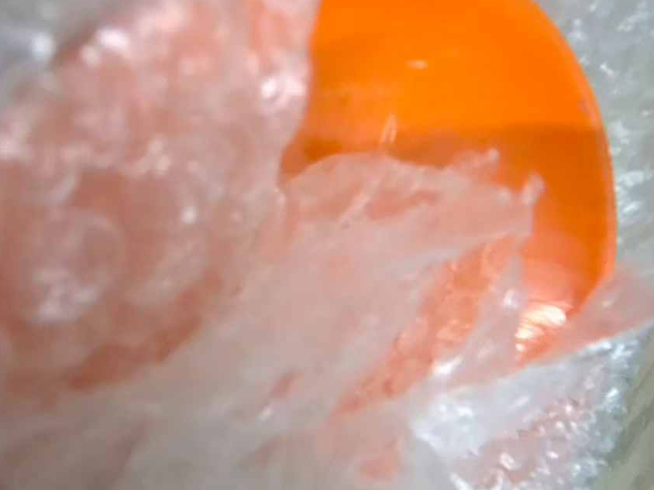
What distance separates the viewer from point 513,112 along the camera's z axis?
0.312 ft

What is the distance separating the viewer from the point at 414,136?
0.093 m

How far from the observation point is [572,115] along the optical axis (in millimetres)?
97

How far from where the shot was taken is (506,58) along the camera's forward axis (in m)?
0.090

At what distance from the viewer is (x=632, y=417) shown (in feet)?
0.752

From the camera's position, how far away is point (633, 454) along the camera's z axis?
0.798ft

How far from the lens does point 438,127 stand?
94mm

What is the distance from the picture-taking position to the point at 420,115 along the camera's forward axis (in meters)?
0.092

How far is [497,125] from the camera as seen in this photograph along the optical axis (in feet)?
0.316
